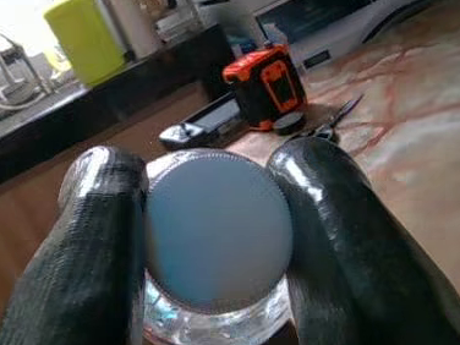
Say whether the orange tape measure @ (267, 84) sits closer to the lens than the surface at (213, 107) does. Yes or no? Yes.
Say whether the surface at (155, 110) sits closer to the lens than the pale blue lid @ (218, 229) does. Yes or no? No.
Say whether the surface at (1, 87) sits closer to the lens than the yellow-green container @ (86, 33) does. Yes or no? No.
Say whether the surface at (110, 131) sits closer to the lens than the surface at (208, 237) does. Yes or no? No.
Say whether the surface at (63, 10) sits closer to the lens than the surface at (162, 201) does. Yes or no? No.
